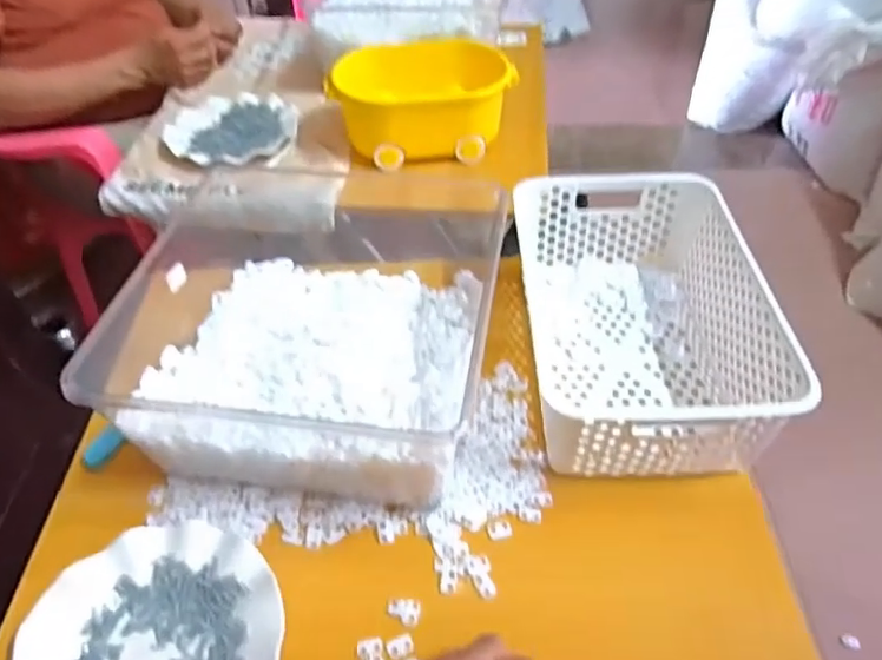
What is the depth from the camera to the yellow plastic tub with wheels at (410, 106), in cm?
91.8
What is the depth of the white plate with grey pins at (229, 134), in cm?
97.7
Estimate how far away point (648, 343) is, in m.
0.577
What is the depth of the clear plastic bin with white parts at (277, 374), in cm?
62.0
